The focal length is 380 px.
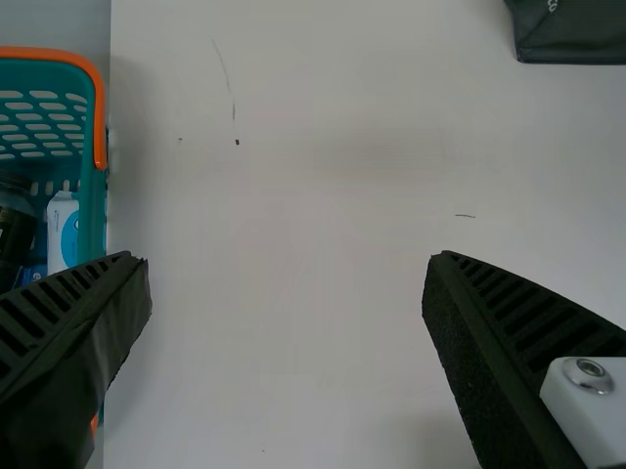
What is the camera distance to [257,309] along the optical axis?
364 mm

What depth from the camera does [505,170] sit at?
1.437 feet

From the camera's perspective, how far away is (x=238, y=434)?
33.5 cm

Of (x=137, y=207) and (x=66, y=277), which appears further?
(x=137, y=207)

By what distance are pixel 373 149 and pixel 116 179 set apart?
268 millimetres

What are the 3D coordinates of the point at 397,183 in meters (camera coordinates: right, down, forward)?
(0.092, -0.049, 0.416)

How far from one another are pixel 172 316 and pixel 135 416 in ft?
0.293

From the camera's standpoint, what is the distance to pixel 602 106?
47.9 cm

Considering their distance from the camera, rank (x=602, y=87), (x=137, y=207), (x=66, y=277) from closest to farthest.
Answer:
(x=66, y=277), (x=137, y=207), (x=602, y=87)

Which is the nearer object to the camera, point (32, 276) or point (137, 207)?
point (137, 207)

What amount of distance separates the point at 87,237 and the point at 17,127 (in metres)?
0.230

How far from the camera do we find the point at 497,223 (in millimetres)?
420

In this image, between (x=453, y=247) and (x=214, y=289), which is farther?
(x=453, y=247)

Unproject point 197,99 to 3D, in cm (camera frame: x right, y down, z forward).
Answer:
(-12.5, -13.9, 41.0)

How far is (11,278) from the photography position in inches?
16.98

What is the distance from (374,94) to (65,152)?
0.394m

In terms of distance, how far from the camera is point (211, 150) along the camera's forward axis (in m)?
0.397

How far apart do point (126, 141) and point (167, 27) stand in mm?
145

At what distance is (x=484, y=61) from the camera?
0.473 meters

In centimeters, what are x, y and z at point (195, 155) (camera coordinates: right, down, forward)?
(-12.2, -7.5, 39.4)

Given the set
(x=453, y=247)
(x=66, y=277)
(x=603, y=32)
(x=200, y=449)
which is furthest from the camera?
(x=603, y=32)

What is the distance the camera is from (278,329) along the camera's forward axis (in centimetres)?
36.2

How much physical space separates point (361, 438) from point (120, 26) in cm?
49.5
